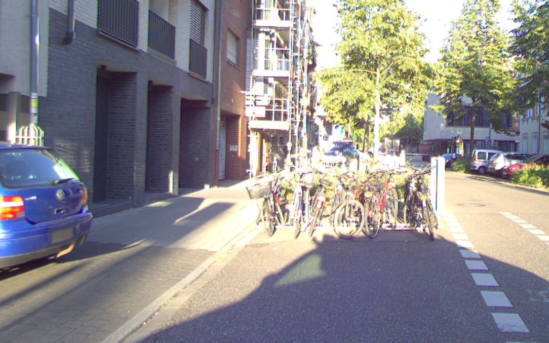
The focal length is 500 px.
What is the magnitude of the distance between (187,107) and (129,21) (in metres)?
6.18

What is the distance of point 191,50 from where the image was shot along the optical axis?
1504 cm

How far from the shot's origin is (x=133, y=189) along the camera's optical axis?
37.8 feet

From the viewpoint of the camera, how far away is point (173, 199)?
13.3 meters

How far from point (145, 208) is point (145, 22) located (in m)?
4.02

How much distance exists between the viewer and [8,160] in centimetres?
550

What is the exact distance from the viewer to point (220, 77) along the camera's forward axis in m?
17.6

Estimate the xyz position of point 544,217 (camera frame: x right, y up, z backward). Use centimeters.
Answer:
(580, -96, -1023)

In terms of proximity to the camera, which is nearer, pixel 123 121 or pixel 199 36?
pixel 123 121

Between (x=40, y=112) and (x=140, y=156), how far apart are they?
369 cm

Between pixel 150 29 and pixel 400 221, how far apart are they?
8440 mm

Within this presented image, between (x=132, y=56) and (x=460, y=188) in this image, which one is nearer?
(x=132, y=56)

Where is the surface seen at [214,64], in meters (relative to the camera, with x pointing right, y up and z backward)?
(-1.92, 3.40, -16.79)

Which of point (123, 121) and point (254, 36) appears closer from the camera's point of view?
point (123, 121)

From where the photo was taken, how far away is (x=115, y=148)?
11.5 meters

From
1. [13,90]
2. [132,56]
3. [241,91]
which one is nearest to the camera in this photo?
[13,90]

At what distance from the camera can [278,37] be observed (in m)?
22.6

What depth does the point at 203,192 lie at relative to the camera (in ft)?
51.0

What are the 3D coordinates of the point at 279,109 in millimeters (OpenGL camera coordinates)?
(286, 2970, -24941)

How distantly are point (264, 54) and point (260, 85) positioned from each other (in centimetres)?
466

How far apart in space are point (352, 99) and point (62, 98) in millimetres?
6653

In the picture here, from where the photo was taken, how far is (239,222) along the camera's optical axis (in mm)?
9797

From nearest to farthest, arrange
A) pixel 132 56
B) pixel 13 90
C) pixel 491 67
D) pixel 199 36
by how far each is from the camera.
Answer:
pixel 13 90
pixel 132 56
pixel 199 36
pixel 491 67
